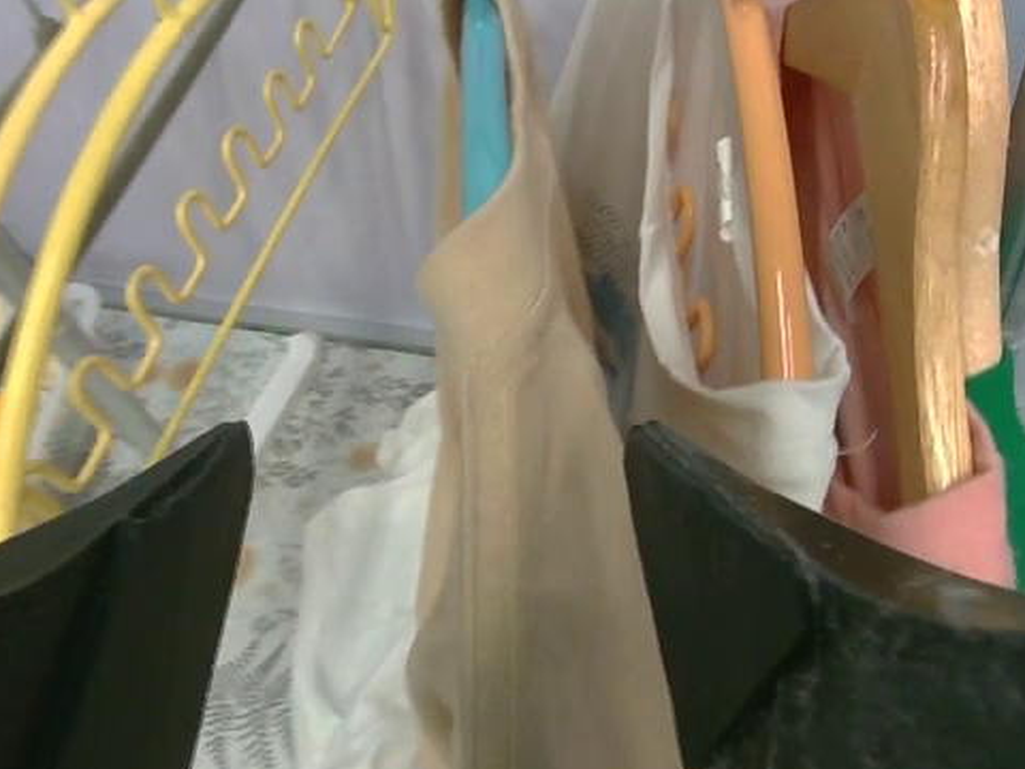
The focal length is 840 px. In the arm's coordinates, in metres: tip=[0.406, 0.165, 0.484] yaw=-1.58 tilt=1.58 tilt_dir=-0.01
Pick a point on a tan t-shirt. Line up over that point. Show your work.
Tan t-shirt: at (532, 515)
Where the gripper would land: (450, 467)
Gap right in the image ≈ 0.014 m
Gap up in the image ≈ -0.006 m
Image right, in the arm's axes = (cos(yaw), sin(yaw)) = (cos(-1.58), sin(-1.58)) = (-0.009, -1.000)
Image up, in the arm's axes = (-sin(yaw), cos(yaw)) = (1.000, -0.009)
Move = gap right · image right + gap up · image up = 0.014 · (-0.009, -1.000) + (-0.006) · (1.000, -0.009) = (-0.006, -0.014) m
Target = tip + move = (0.406, 0.165) + (-0.006, -0.014) = (0.400, 0.151) m
Length of the move = √((-0.006)² + (-0.014)²) = 0.015 m
Lined up to begin with (within 0.02 m)? 0.015 < 0.02, so yes
